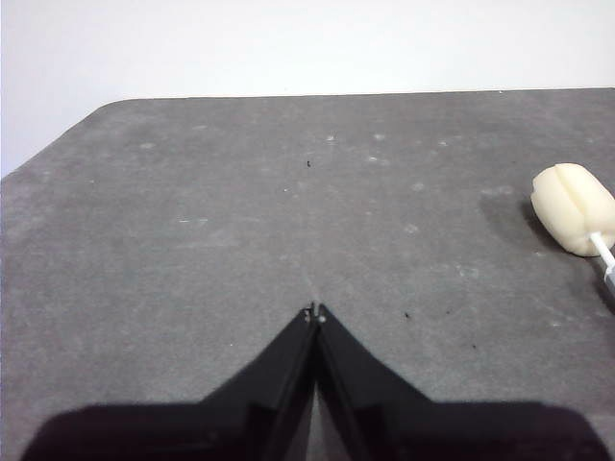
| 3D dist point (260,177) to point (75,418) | 0.430 metres |
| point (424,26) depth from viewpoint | 0.664 metres |
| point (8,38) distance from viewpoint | 0.672 metres |
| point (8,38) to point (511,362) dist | 0.813 metres |
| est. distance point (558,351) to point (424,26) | 0.553 metres |
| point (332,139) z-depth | 0.564 metres |
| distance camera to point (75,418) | 0.056 metres |
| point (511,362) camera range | 0.259 metres |
